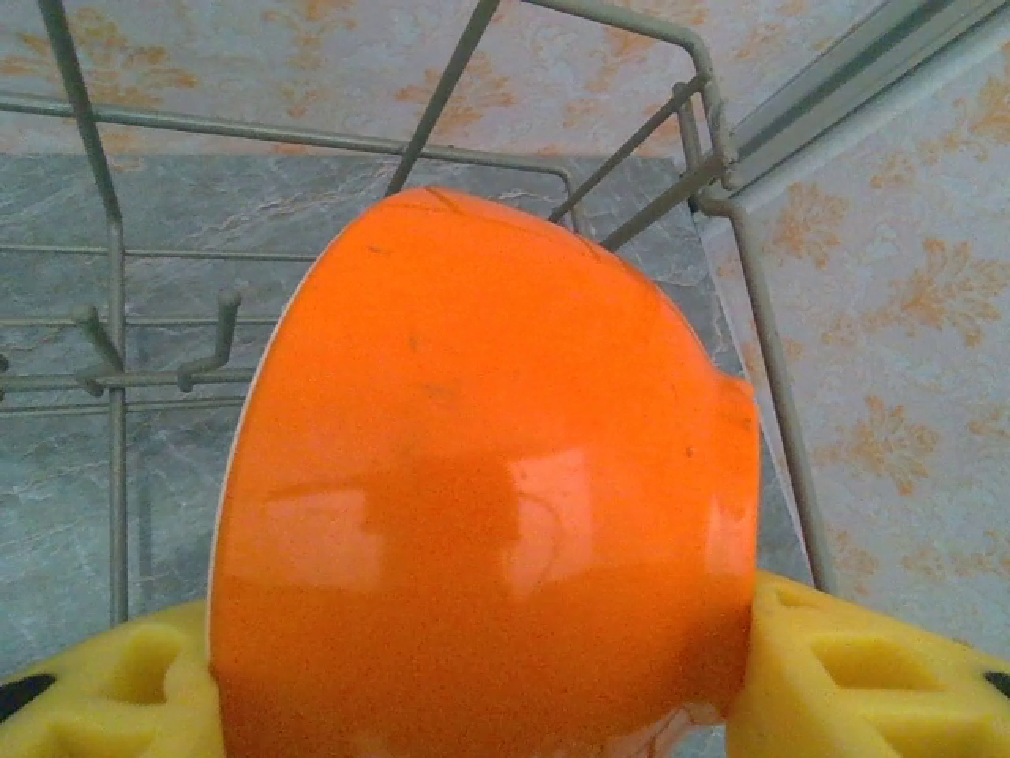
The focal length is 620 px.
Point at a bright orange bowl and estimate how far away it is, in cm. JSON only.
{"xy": [491, 476], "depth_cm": 7.0}
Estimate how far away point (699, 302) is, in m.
0.372
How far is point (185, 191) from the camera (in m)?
0.261
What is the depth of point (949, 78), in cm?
30.6
